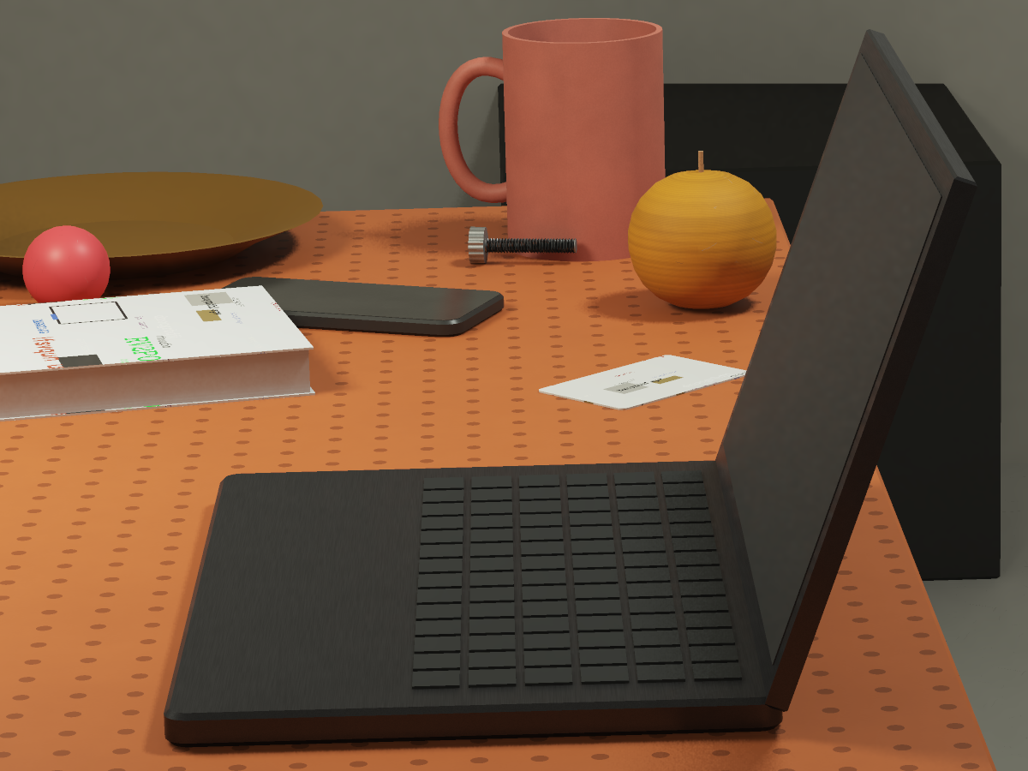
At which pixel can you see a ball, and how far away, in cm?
[66,265], 192.6 cm

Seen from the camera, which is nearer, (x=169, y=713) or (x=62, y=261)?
(x=169, y=713)

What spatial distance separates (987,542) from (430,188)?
93.8 cm

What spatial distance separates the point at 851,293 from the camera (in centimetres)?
139.6

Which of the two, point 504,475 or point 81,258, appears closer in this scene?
point 504,475

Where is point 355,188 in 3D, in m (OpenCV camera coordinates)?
(-0.202, -0.253, 5.075)

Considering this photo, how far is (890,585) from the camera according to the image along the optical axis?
1.473 meters

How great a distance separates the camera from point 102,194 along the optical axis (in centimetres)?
216.8

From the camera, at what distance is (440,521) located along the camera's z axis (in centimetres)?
152.6

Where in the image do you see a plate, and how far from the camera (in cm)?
(152, 217), 214.7 cm

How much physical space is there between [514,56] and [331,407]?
0.335 m

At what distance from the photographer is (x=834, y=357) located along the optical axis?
139.0 cm

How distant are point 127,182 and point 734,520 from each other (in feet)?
2.468

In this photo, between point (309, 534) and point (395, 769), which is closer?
point (395, 769)

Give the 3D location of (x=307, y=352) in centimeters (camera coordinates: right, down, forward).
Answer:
(-9.3, -1.5, 177.3)

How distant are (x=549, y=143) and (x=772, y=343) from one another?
1.616ft

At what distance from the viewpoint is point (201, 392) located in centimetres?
176.6

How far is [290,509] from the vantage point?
1552mm

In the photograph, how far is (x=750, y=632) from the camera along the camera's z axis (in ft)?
4.538
